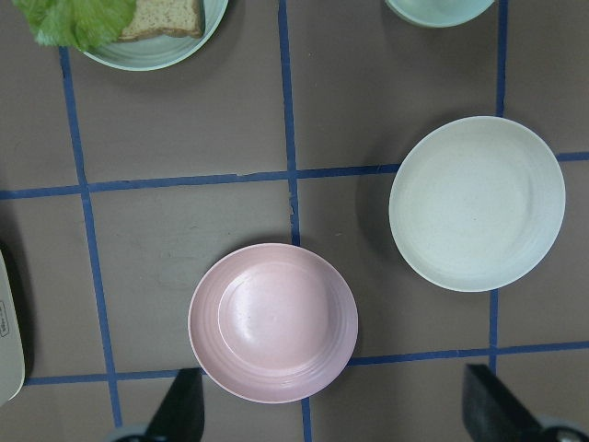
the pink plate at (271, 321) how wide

20.7 cm

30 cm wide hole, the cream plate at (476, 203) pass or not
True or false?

True

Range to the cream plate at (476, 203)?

50.5 cm

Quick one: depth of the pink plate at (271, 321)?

52.9 cm

